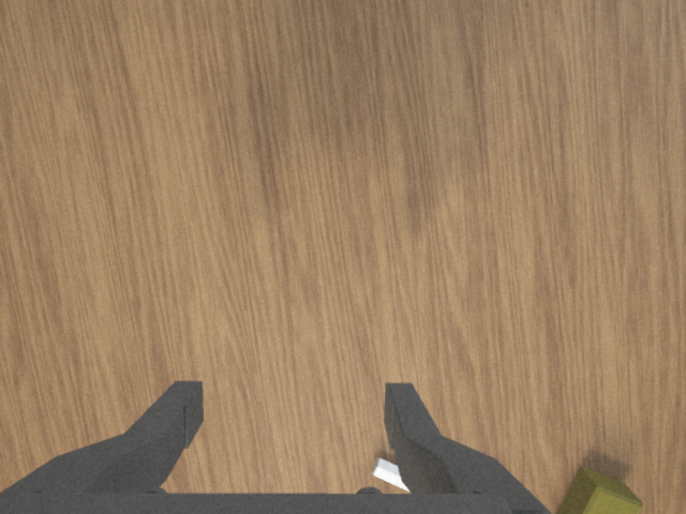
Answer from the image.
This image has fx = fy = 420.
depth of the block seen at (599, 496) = 0.20m
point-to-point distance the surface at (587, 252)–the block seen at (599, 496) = 0.11m
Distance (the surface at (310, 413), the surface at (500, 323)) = 0.10m
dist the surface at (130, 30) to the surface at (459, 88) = 0.15m
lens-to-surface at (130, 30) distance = 0.20m
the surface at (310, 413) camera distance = 0.22m
